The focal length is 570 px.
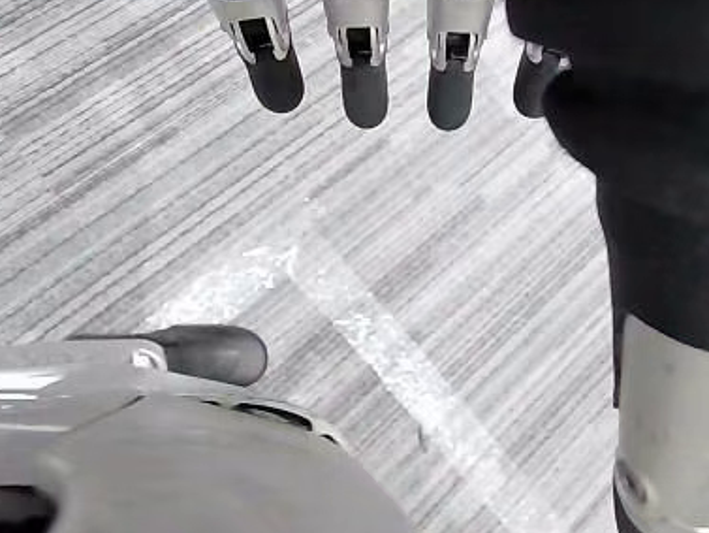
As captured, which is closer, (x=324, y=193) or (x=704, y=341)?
(x=704, y=341)

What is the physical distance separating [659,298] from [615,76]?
2.7 centimetres

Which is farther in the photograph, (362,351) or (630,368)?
(362,351)

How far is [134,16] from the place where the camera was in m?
0.594

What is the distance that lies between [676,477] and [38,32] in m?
0.656

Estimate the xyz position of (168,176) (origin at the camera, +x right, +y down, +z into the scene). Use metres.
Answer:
(-0.181, -0.090, 0.588)

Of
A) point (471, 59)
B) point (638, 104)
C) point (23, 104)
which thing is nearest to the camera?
point (638, 104)

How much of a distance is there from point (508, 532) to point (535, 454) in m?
0.089

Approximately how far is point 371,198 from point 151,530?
1.592ft

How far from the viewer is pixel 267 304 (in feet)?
1.960

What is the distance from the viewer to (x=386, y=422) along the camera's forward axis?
2.007 ft

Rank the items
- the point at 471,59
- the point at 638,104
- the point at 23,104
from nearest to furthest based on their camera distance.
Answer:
the point at 638,104 → the point at 471,59 → the point at 23,104

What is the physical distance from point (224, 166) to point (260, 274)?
115 mm

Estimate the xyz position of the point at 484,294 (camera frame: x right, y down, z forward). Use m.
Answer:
(0.150, 0.032, 0.642)

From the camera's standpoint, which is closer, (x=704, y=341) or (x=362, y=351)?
(x=704, y=341)

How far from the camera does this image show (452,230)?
63.9 cm

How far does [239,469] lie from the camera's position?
0.677 ft

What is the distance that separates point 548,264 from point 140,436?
536mm

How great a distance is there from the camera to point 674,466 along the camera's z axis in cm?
7.6

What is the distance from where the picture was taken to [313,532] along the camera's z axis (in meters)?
0.178

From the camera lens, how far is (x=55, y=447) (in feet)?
0.719

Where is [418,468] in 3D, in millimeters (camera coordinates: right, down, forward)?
(70, 218, 615)

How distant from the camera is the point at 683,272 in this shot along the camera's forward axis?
0.061 m
